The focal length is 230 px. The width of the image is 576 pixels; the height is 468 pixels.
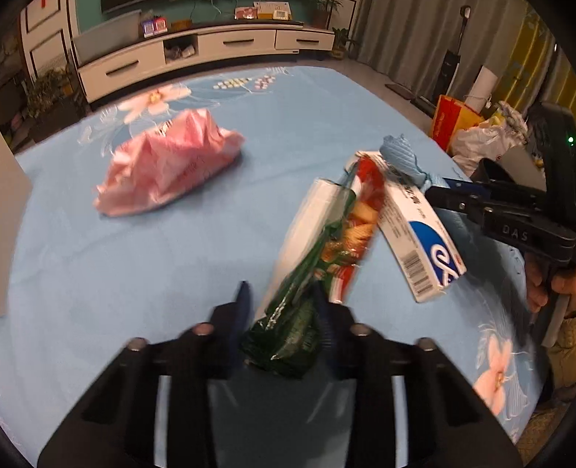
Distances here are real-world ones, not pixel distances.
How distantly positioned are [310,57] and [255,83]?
6.428ft

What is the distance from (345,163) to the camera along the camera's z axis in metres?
0.204

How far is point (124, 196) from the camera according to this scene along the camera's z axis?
128mm

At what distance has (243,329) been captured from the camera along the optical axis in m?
0.083

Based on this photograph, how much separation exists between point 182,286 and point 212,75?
32.4 cm

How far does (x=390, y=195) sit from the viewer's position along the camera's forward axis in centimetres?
16.2

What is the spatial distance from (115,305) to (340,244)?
147 mm

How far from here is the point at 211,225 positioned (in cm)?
15.2

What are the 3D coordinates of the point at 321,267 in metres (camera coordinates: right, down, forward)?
(0.017, 0.017, 0.112)

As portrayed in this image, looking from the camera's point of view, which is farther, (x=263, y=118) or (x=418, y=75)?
(x=418, y=75)

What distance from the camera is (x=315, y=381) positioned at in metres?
0.109

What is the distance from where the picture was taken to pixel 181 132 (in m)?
0.112

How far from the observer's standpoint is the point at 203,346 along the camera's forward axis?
66 mm

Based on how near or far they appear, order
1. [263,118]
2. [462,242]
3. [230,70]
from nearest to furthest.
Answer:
[462,242] < [263,118] < [230,70]

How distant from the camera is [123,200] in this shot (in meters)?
0.130

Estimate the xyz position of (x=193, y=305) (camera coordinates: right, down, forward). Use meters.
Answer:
(-0.056, 0.043, 0.122)

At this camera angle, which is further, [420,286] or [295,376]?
[420,286]

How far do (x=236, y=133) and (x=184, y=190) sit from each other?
0.058 m

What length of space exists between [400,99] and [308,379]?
6.532 feet

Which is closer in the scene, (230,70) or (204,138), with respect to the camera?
(204,138)

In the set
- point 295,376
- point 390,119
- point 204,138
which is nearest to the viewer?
point 295,376

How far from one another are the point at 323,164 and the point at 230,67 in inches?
66.77

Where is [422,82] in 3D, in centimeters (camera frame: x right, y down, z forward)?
(129.1, -142.5, 148.6)
